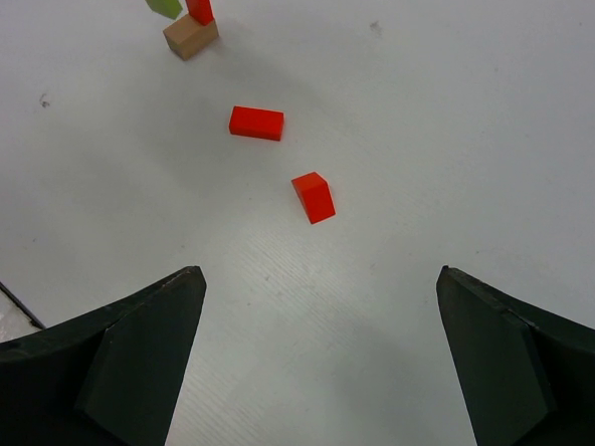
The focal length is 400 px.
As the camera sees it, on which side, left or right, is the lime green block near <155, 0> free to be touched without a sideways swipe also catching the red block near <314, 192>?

left

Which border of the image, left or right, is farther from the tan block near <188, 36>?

right

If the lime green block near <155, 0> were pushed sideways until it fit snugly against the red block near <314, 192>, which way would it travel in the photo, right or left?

right

